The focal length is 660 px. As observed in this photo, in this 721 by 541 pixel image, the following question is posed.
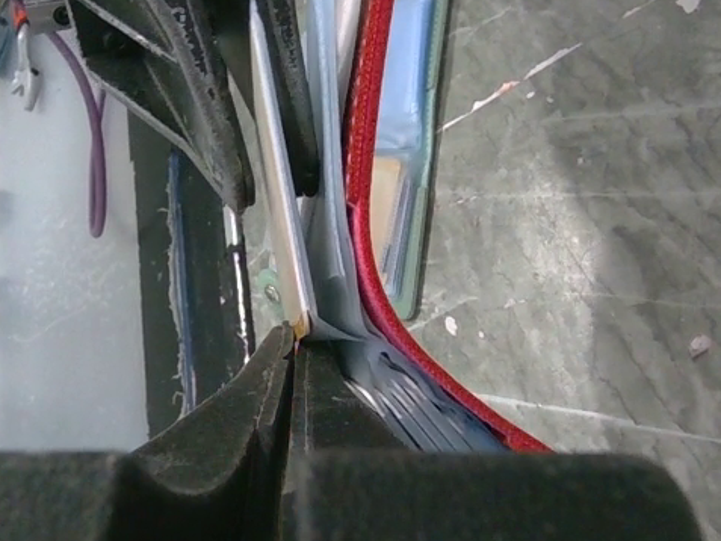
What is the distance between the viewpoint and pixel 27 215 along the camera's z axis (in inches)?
27.17

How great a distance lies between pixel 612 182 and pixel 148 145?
0.363 m

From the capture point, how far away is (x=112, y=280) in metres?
0.507

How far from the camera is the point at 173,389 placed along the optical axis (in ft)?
1.379

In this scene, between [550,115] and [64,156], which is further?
[64,156]

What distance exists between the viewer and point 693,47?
21.8 centimetres

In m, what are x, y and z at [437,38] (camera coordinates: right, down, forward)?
(0.034, -0.102, 0.289)

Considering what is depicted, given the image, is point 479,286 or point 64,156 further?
point 64,156

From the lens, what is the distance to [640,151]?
22.7cm

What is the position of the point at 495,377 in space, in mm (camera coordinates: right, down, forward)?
(51, 41, 257)

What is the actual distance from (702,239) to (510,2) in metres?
0.126

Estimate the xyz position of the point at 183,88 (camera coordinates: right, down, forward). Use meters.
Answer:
(-0.043, -0.044, 0.157)

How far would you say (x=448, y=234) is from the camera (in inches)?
11.06

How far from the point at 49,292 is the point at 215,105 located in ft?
1.792

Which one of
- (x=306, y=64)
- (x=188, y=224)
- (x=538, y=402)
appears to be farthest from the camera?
(x=188, y=224)

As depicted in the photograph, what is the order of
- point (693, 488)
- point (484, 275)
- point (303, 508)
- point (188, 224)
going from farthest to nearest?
point (188, 224), point (484, 275), point (693, 488), point (303, 508)

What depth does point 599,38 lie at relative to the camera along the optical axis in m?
0.242

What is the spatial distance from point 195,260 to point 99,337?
148 mm

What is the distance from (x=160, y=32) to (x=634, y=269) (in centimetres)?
16.5

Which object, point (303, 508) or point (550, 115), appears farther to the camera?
point (550, 115)

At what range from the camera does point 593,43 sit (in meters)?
0.243

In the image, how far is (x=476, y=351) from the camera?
264 millimetres
